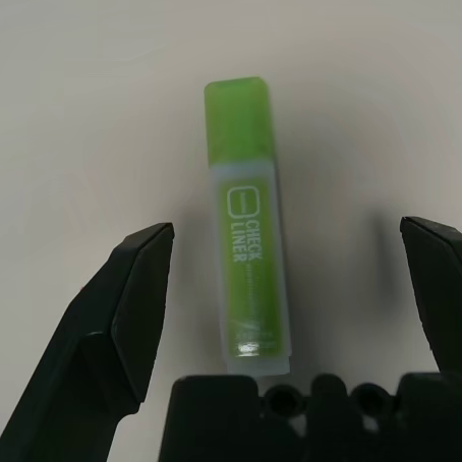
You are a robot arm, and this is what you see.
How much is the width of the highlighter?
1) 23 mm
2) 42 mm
1

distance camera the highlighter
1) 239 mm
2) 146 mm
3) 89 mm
2

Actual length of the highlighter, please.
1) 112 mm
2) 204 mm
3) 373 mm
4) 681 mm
1

